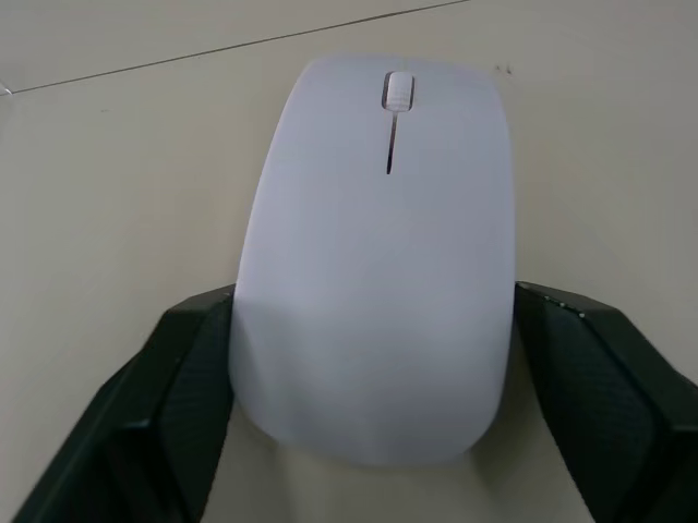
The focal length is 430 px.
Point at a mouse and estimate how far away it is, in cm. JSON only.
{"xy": [374, 300], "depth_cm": 8.2}
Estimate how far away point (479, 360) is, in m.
0.08
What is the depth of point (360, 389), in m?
0.08
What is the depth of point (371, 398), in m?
0.08
